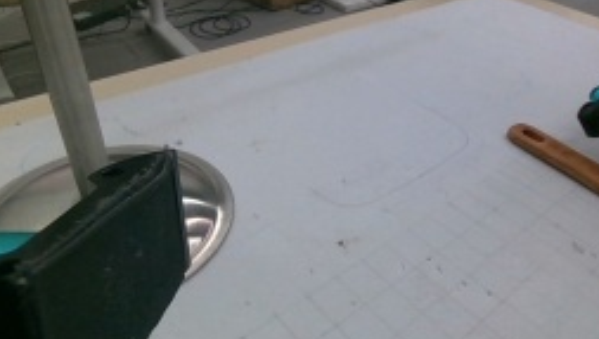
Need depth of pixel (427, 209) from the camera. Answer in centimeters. 33 centimeters
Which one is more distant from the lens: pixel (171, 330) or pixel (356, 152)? pixel (356, 152)
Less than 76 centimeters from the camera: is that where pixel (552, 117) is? yes
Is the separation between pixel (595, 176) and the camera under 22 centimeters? no
